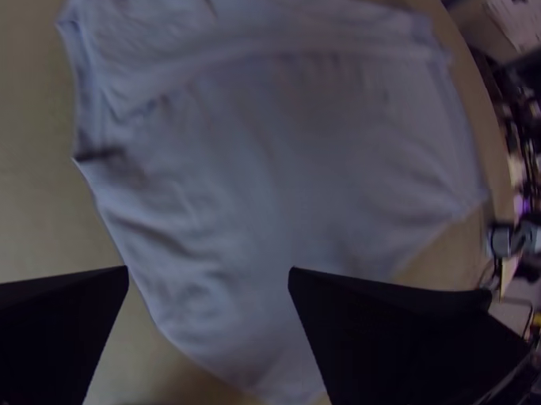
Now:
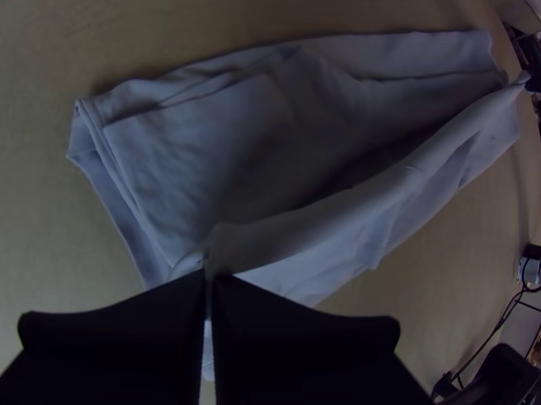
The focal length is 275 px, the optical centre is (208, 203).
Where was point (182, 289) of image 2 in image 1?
on the gripper
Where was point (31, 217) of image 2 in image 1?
[11, 80]
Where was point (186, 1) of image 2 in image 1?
out of view
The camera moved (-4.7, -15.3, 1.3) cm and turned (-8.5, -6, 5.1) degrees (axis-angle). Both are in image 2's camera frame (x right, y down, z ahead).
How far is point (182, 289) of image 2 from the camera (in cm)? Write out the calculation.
In image 1: it moves with the camera, so can't triangulate
Depth by eye ≈ 7.8 cm
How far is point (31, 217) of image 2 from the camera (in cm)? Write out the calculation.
In image 1: (11, 80)
Lens distortion: too large to triangulate
Depth by eye ≈ 19.5 cm
